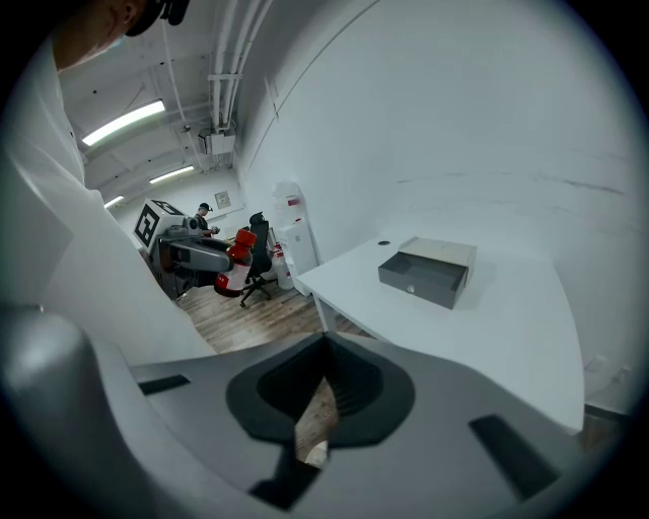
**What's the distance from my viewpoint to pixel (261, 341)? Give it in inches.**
roughly 45.8 inches

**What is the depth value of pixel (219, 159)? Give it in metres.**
roughly 3.324 metres

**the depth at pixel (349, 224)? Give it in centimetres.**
roughly 103.8 centimetres

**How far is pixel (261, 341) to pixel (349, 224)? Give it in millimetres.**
roughly 1190 millimetres

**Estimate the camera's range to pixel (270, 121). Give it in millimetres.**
roughly 1366 millimetres

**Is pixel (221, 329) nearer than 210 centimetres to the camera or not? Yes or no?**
yes

